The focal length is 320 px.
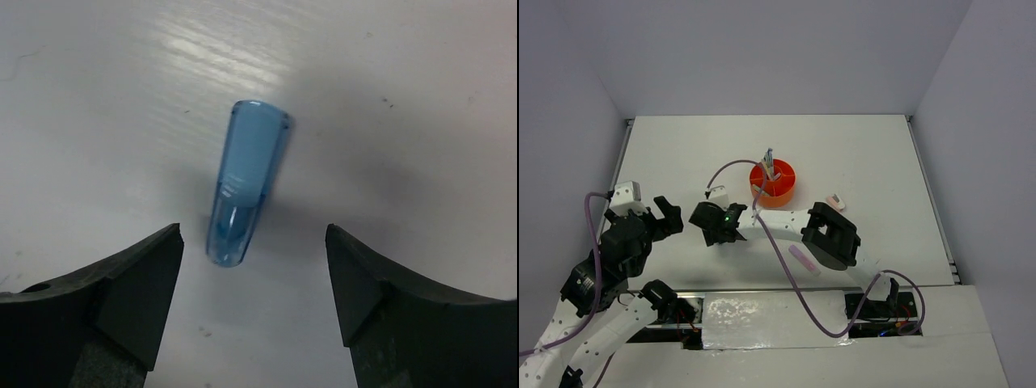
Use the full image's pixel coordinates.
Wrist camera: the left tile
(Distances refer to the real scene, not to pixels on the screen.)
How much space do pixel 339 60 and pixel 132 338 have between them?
0.14m

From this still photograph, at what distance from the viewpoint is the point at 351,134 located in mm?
150

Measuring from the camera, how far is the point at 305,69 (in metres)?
0.14

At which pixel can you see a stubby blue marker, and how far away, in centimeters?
[244, 182], 14.7 centimeters

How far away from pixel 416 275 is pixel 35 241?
19.5cm

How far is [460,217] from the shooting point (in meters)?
0.16

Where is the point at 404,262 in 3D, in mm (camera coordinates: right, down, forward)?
(73, 37, 165)

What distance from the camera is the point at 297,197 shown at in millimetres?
160

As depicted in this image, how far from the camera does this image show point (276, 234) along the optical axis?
166 mm

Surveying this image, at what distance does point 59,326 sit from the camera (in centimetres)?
6.3

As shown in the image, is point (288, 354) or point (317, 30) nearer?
point (317, 30)

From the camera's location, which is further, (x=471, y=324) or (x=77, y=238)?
(x=77, y=238)

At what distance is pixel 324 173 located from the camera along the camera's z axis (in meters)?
0.16

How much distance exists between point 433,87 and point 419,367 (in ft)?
0.40

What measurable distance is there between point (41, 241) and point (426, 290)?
0.20 m

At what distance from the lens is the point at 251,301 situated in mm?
178

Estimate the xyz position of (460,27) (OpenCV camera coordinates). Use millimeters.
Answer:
(84, -70, 134)

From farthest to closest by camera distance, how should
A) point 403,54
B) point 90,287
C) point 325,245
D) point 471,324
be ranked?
1. point 325,245
2. point 403,54
3. point 90,287
4. point 471,324
